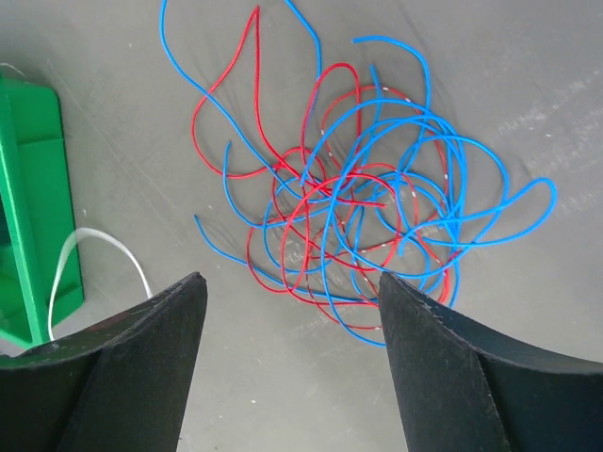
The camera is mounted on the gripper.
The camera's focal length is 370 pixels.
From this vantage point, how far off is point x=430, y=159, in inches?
8.6 inches.
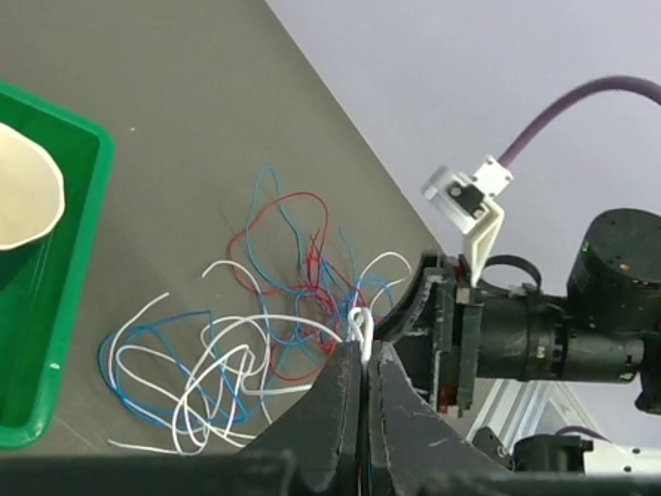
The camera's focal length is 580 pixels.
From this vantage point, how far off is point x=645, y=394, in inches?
13.6 inches.
